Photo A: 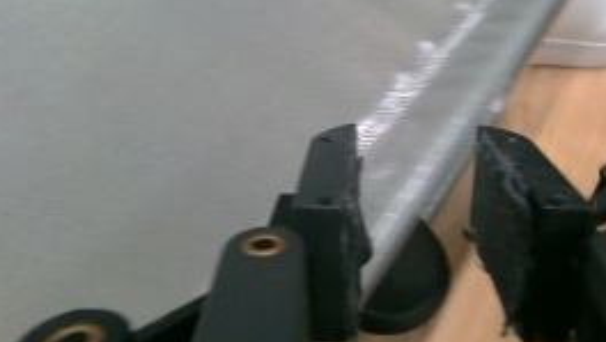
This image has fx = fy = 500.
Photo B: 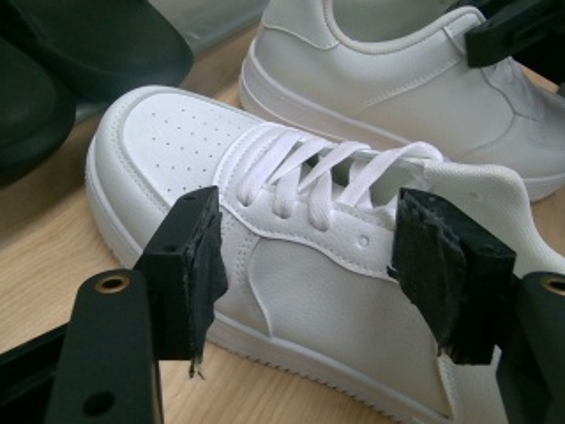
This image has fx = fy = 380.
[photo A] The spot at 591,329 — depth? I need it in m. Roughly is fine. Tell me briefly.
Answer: Around 0.07 m.
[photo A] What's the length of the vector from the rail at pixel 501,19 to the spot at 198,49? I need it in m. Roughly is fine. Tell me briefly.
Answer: Around 0.12 m, point to point.
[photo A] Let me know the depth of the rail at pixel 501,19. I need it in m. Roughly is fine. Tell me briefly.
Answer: 0.20 m, roughly.
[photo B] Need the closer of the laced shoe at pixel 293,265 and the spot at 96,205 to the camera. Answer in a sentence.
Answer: The laced shoe at pixel 293,265 is closer to the camera.
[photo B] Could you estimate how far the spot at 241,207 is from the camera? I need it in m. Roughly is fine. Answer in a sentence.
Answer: I'd estimate 0.15 m.
